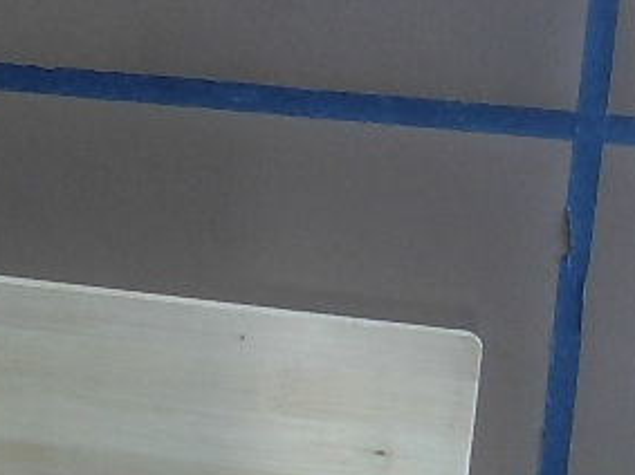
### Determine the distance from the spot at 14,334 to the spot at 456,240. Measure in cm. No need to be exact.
16

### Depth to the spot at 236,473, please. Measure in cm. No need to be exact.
35

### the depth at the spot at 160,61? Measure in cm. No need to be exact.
37

